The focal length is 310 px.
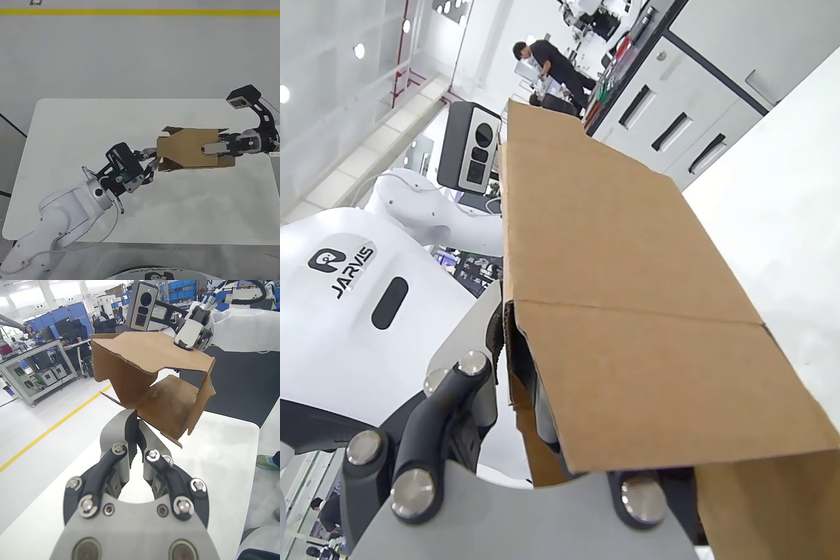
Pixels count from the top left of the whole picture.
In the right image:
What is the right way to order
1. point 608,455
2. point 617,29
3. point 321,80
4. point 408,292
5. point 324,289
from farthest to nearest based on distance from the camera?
point 321,80 > point 617,29 > point 408,292 > point 324,289 > point 608,455

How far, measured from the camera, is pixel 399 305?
12.97 inches

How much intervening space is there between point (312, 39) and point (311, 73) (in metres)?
0.401

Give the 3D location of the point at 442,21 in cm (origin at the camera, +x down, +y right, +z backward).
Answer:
(-473.0, -215.5, -533.8)

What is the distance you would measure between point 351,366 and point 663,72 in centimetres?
94.0

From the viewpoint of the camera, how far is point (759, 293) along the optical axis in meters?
0.463

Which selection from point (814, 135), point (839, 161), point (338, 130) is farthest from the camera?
point (338, 130)

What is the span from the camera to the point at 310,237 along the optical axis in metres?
0.313

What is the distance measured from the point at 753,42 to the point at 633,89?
0.953 feet

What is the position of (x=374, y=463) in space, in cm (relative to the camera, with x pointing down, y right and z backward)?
(3.8, -3.8, -5.6)

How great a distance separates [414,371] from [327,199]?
510.7cm

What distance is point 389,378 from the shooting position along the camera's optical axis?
29.5 cm

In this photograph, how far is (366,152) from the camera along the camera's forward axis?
462.3 centimetres

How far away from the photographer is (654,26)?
75.3 cm

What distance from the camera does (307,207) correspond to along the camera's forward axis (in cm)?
394.2

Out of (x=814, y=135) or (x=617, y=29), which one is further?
(x=617, y=29)

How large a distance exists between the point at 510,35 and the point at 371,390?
6941 millimetres

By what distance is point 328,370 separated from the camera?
10.37 inches

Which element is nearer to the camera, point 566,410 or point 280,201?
point 566,410

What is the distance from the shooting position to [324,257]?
0.294 metres

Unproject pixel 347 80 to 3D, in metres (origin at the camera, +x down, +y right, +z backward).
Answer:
(-2.871, -3.065, -4.074)

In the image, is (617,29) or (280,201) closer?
(617,29)

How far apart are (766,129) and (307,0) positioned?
4.841 metres
